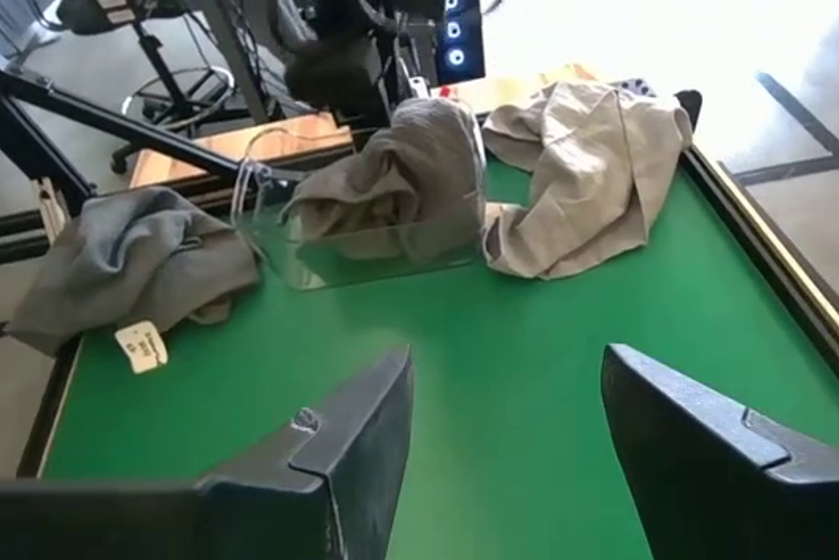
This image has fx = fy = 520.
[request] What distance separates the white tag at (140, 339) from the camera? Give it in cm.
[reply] around 53.7 cm
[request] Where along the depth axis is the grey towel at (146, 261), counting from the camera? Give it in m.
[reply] around 0.530 m
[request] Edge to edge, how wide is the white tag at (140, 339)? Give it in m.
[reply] around 0.039 m
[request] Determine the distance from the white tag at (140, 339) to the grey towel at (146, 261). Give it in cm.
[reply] around 8.2 cm
